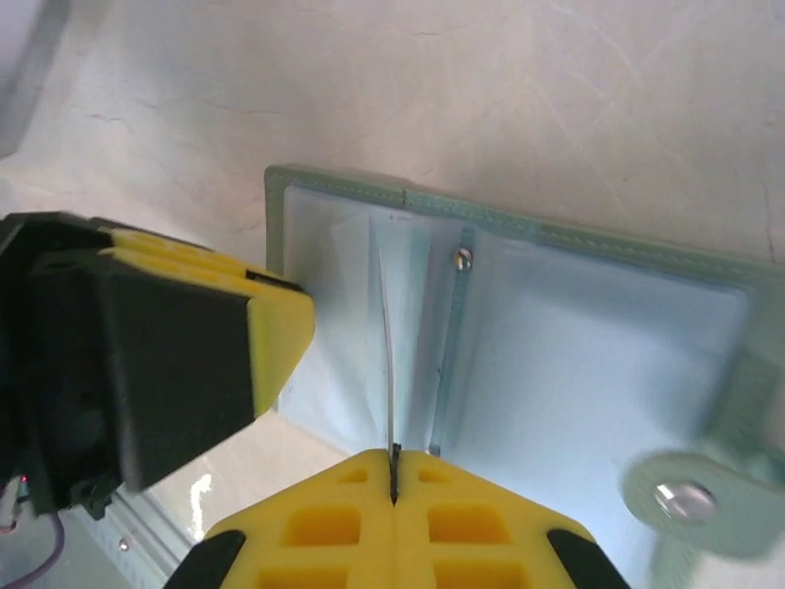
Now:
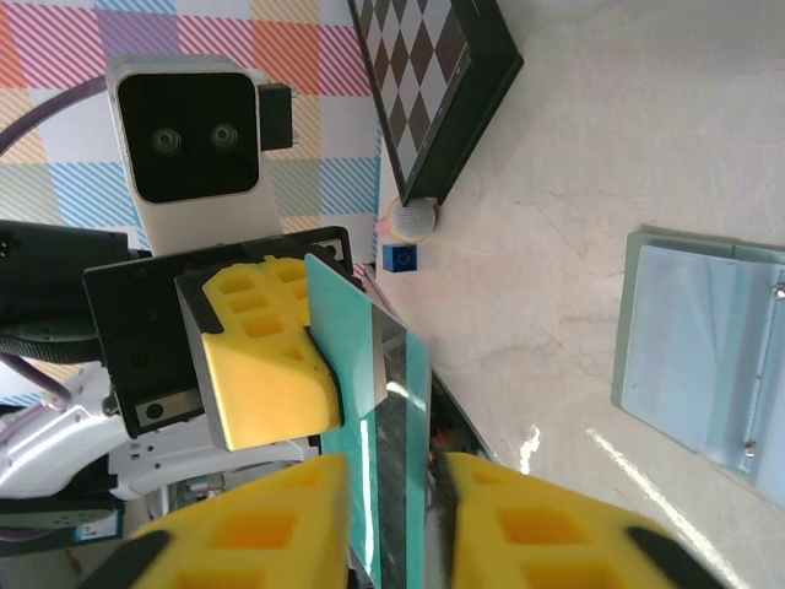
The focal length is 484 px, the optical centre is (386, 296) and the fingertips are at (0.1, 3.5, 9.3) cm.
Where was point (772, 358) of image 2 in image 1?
[453, 347]
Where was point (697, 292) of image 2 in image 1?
[358, 255]
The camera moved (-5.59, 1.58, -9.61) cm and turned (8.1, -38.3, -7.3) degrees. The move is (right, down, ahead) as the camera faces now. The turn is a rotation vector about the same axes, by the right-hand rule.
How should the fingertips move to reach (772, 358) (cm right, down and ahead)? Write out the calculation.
Match in image 1: (453, 347)
Lens distortion: small
Without the rotation = (453, 347) rotated by (-8.1, 38.3, 7.3) degrees = (883, 499)
Shift in y = 499 - 358 = 141 px
Pixels from centre = 499 - 296 = 203 px
Depth = (focal length * move down - pixels from centre * move ahead) / shift = (484 * 1.58 - 203 * (-9.61)) / 141 = (764.72 - (-1950.83)) / 141 = 2715.55 / 141 = 19.3 cm
Right of the camera: about 15.6 cm
Down from the camera: about 2.5 cm
From the fingertips = (right, down, depth) - fingertips = (15.6, 2.5, 19.3) - (0.1, 3.5, 9.3) = (15.5, -1.0, 10.0) cm
Would closing now pinch that exact spot? no
